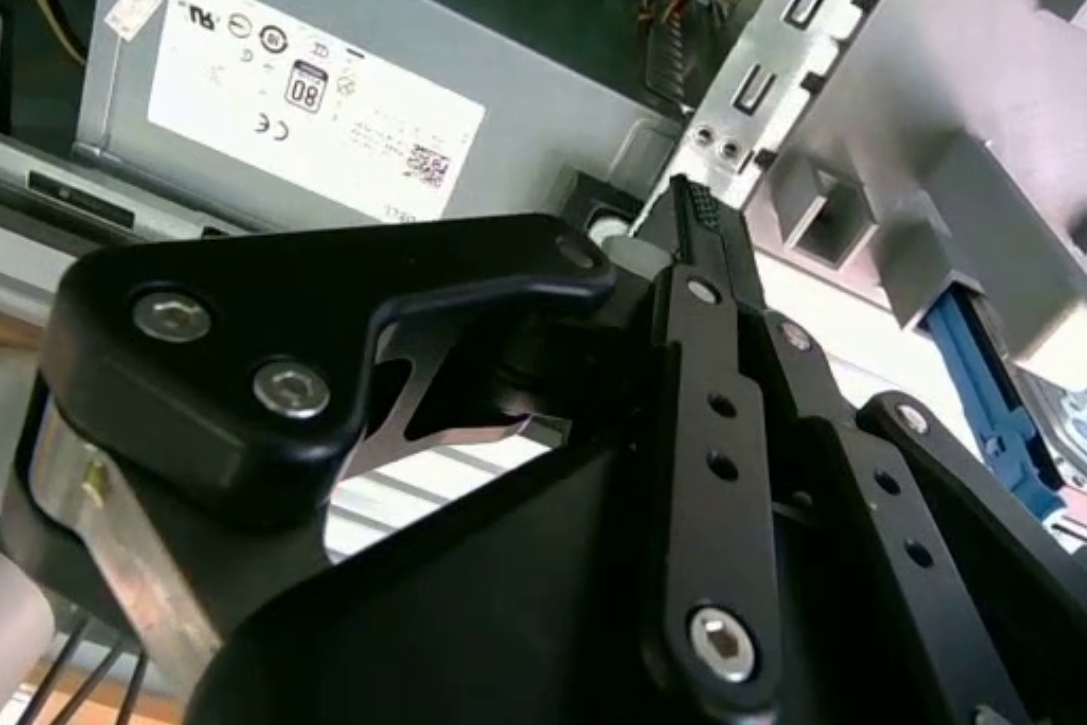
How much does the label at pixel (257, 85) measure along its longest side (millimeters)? 78 mm
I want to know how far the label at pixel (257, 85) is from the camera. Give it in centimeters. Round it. 21 cm
